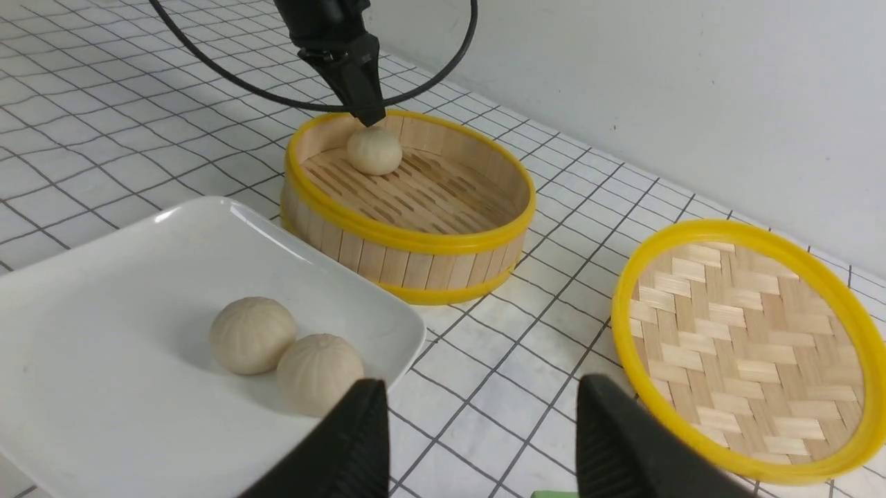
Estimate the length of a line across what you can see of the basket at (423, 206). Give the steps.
Physical size: about 22.3 cm
Edge pixels: (296, 133), (517, 260)
Size in the image = sqrt((517 - 296)^2 + (260 - 133)^2) = 255 px
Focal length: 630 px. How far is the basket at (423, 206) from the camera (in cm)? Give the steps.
Depth = focal length * physical size / size in the image = 630 * 22.3 / 255 = 55.1 cm
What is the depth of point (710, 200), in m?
0.780
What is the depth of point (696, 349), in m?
0.493
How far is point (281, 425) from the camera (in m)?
0.382
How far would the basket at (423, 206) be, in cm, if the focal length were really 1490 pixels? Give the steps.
Depth = focal length * physical size / size in the image = 1490 * 22.3 / 255 = 130.3 cm
